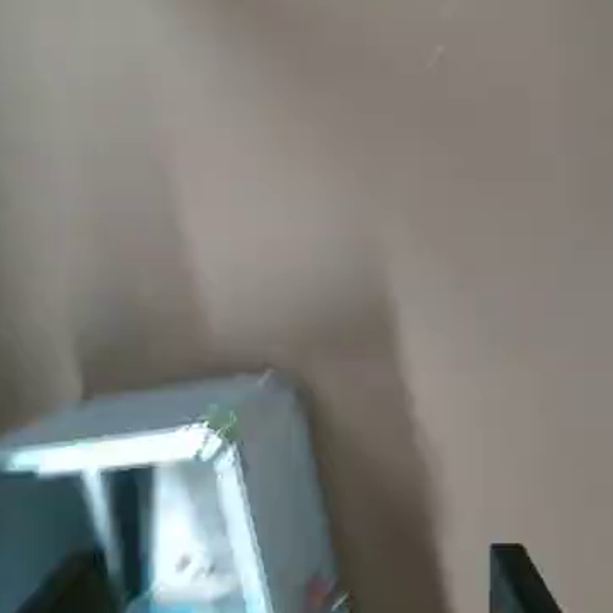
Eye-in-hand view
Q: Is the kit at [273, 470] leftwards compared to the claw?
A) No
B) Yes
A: B
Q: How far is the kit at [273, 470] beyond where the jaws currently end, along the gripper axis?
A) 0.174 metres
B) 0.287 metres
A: A
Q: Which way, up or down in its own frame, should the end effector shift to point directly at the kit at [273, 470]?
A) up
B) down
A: B
